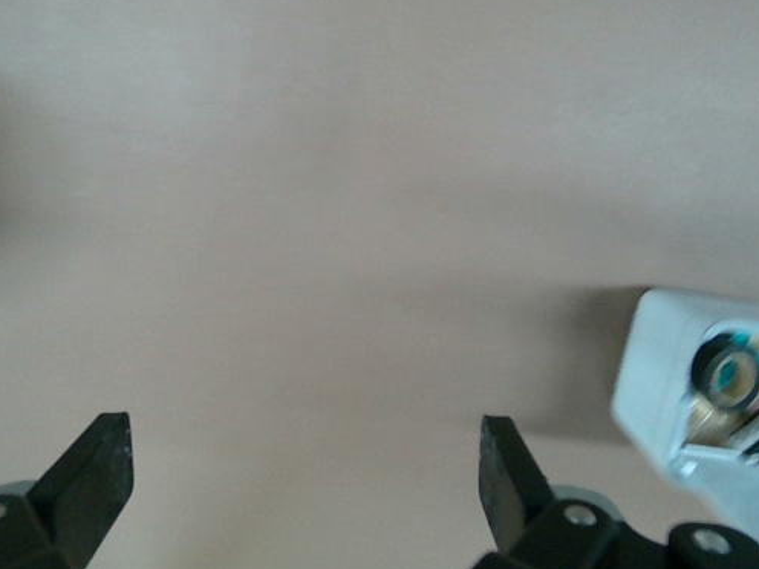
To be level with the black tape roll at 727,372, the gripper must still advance 29.8 cm.
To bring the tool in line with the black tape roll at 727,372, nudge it right.
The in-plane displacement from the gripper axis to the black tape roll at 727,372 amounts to 31.5 cm right and 7.7 cm down.
